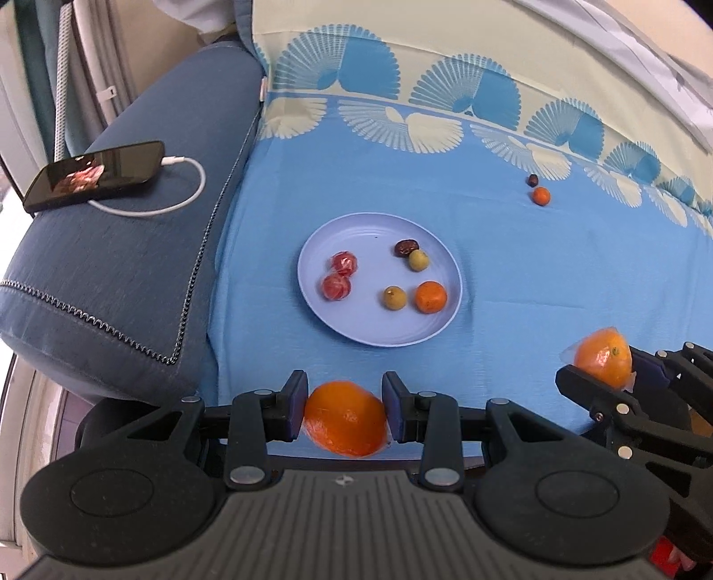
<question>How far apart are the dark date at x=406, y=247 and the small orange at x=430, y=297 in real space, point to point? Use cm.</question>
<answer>8.3</answer>
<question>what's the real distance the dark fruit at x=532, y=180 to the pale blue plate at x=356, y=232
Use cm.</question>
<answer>40.0</answer>
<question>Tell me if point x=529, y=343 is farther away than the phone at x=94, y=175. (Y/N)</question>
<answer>Y.</answer>
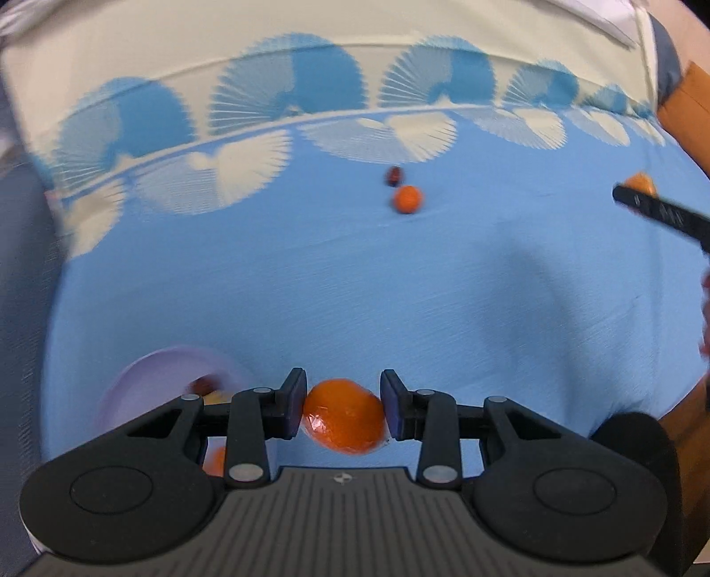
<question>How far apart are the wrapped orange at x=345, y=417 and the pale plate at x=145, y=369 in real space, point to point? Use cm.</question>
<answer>26.7</answer>
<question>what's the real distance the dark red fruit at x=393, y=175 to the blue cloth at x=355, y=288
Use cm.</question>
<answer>18.1</answer>
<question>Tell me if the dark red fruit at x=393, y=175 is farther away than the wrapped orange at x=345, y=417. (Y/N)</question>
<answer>Y.</answer>
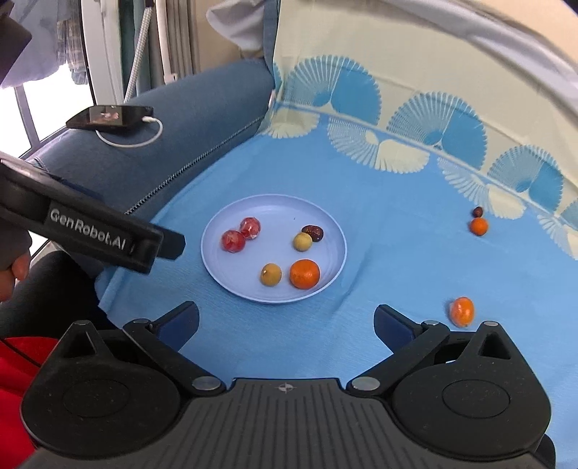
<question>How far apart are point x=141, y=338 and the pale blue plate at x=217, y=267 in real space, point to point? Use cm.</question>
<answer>27.5</answer>
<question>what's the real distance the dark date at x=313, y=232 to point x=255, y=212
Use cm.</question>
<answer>9.8</answer>
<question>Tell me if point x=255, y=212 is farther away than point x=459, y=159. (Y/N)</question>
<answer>N.</answer>
